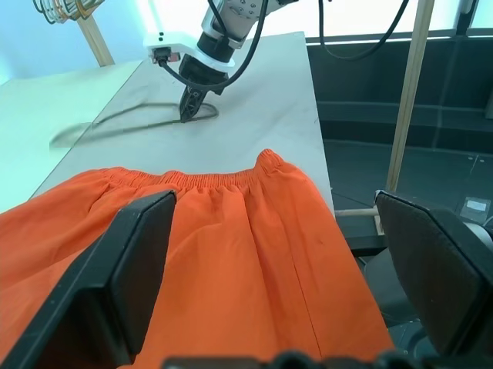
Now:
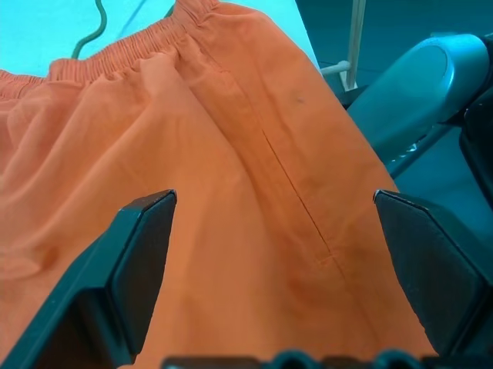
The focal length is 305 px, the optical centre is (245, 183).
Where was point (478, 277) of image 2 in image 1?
on the gripper
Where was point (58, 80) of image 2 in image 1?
[158, 183]
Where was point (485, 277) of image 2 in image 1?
on the gripper
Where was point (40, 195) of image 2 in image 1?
hidden
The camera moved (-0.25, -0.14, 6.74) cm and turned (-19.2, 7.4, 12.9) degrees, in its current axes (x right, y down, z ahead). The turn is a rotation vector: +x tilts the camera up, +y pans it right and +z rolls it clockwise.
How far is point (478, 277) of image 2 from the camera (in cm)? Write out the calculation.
Same point in image 1: it moves with the camera, so can't triangulate
Depth ~ 6.1 cm
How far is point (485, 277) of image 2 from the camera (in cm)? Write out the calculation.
Same point in image 1: it moves with the camera, so can't triangulate
Depth ~ 6.0 cm
